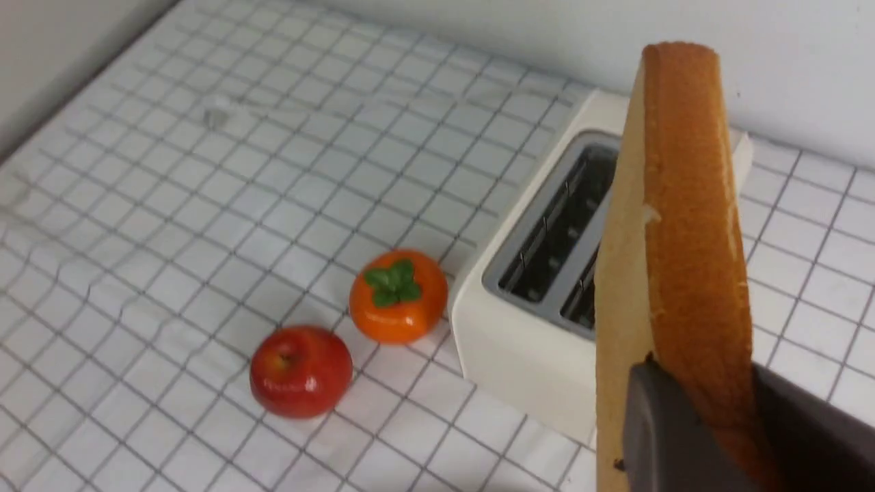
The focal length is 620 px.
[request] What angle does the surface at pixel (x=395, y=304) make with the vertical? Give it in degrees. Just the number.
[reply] 84
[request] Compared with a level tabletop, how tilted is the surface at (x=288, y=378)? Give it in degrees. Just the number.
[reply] 10
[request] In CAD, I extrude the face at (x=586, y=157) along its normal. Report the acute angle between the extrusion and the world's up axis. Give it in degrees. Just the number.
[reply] 13
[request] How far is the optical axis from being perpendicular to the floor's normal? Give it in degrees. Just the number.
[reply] 56
